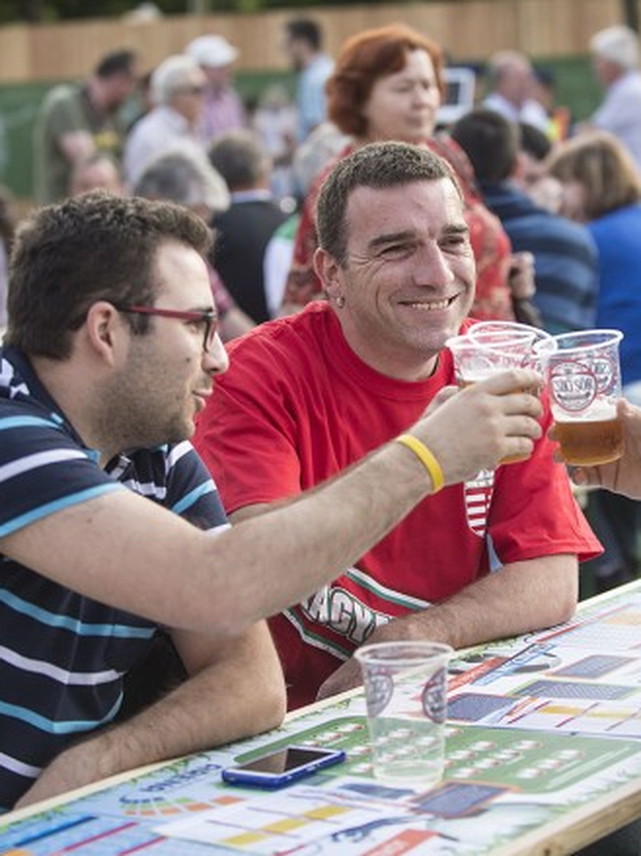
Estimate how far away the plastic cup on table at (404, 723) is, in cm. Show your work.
Edges: (404, 641), (404, 787)
Actual size: about 18.2 cm
Apparent size = 787 - 641 = 146 px
Focal length: about 1700 px
Depth = focal length * actual size / apparent size = 1700 * 18.2 / 146 = 211.9 cm
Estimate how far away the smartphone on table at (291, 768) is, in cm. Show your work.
Edges: (233, 786), (337, 750)
Actual size: about 14.4 cm
Apparent size = sqrt((337 - 233)^2 + (786 - 750)^2) = 110 px
Depth = focal length * actual size / apparent size = 1700 * 14.4 / 110 = 222.5 cm
